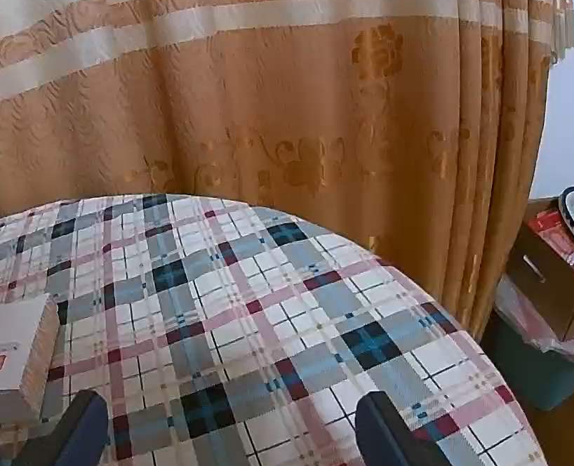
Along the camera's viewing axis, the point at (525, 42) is 51 cm out.
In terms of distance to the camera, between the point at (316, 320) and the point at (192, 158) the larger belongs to the point at (192, 158).
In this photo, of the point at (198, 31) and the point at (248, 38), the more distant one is the point at (248, 38).
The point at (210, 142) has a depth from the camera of 46 cm.
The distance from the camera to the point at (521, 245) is 77 cm.
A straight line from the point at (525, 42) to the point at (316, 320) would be 55 cm long.
